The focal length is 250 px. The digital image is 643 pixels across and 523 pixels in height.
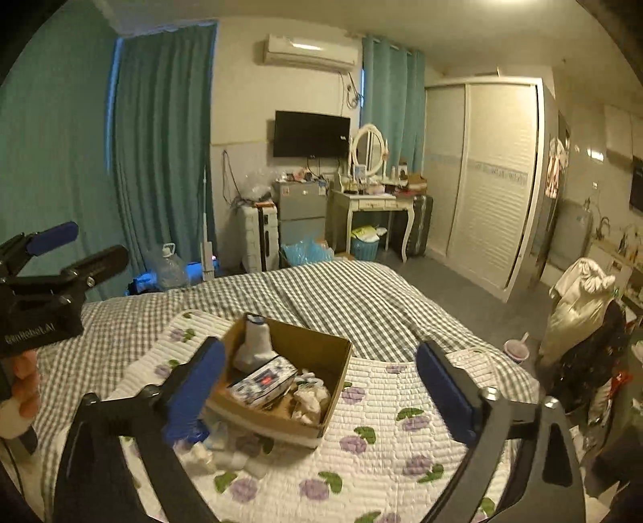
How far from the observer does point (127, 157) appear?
146.6 centimetres

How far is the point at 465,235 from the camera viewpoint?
2.150 metres

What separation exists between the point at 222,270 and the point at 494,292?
256.1 centimetres

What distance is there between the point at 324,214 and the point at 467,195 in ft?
4.682

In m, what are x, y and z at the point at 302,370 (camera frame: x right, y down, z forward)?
(-0.038, 0.204, 0.474)

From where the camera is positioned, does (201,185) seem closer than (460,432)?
No

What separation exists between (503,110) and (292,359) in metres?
2.423

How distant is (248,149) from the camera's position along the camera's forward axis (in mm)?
1889

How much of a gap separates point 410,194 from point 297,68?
1620mm

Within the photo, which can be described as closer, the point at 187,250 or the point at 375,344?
the point at 375,344

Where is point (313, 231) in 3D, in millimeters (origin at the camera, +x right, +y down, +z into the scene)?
(-61, -318, 2055)

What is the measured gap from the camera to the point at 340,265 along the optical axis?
2.821 ft

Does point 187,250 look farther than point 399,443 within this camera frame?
Yes

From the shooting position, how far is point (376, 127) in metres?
2.168

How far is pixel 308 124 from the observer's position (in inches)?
75.67

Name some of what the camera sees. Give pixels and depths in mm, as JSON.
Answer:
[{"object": "white suitcase", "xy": [257, 237], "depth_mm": 1848}, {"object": "crumpled white cloth", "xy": [312, 398], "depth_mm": 380}, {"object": "grey checked sheet", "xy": [322, 298], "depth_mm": 692}, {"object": "dressing table", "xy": [374, 205], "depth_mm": 2103}, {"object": "open cardboard box", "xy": [273, 419], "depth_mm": 287}, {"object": "patterned tissue pack", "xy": [263, 384], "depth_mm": 351}]

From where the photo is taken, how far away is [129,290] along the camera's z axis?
5.295ft

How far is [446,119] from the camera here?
2.016 meters
